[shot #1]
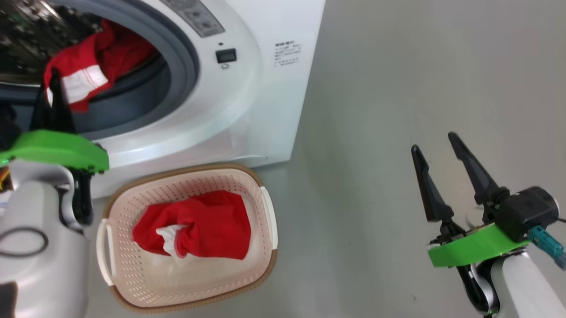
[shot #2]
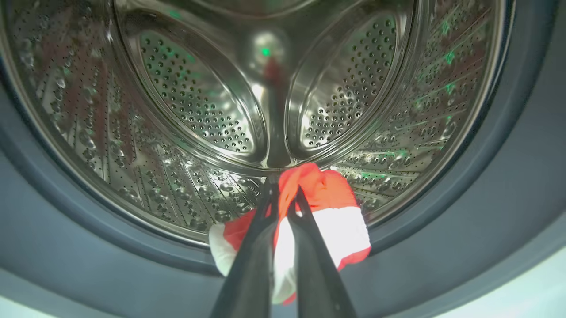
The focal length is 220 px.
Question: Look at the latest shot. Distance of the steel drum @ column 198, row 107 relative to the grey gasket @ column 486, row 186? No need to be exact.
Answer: 18 in.

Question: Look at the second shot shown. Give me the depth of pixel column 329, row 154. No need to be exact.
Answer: 20 in.

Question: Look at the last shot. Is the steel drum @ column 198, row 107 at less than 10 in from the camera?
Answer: No.

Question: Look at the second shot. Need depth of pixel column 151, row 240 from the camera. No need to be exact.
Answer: 8 in.

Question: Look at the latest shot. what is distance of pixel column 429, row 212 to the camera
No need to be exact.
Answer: 7 in.

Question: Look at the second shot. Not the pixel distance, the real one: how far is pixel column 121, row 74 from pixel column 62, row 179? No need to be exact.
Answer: 12 in.

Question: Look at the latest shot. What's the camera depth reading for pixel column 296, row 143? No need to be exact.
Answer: 20 in.

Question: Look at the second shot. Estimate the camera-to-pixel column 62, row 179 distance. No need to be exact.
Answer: 7 in.

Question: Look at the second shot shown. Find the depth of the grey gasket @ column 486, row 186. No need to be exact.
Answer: 5 in.

